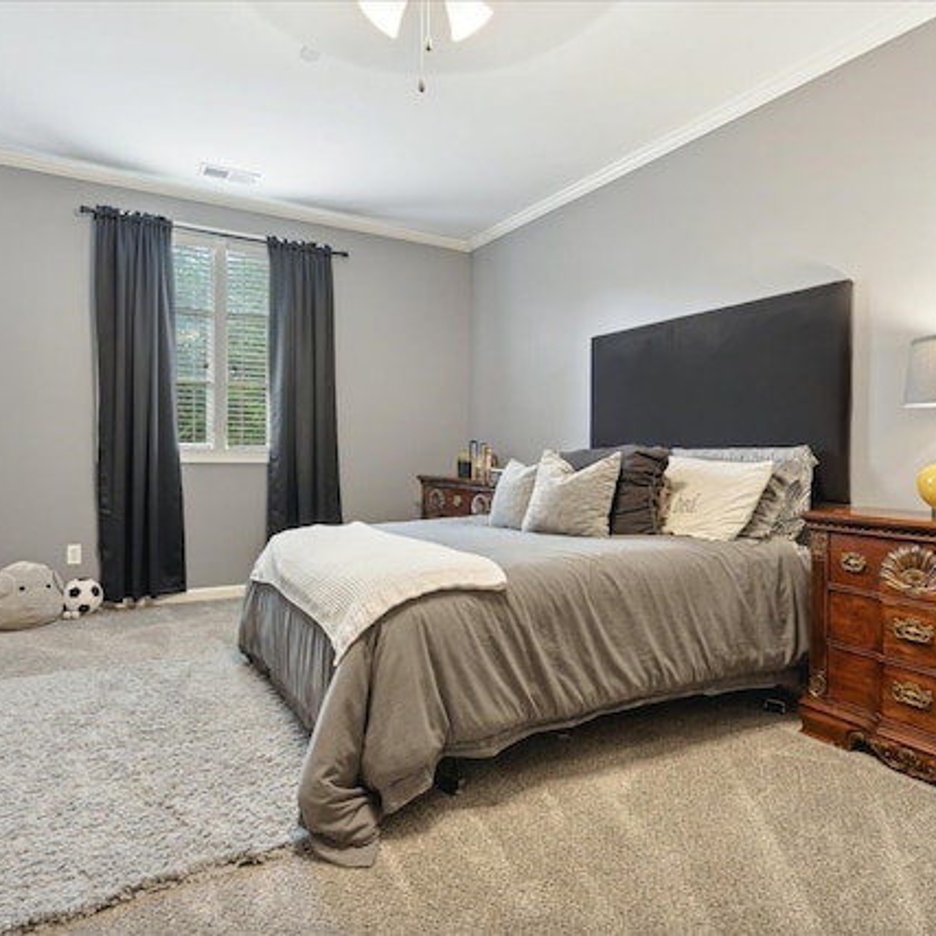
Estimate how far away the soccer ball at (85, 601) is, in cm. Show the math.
Edge pixels: (62, 598), (104, 598)
True span ≈ 24.4 cm
Apparent span = 104 - 62 = 42 px
Focal length ≈ 660 px
Distance from the camera = focal length * true span / apparent span = 660 * 24.4 / 42 = 383.4 cm
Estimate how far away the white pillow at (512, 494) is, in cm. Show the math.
Edge pixels: (519, 461), (503, 528)
True span ≈ 32.6 cm
Apparent span = sqrt((519 - 503)^2 + (528 - 461)^2) = 69 px
Distance from the camera = focal length * true span / apparent span = 660 * 32.6 / 69 = 311.8 cm
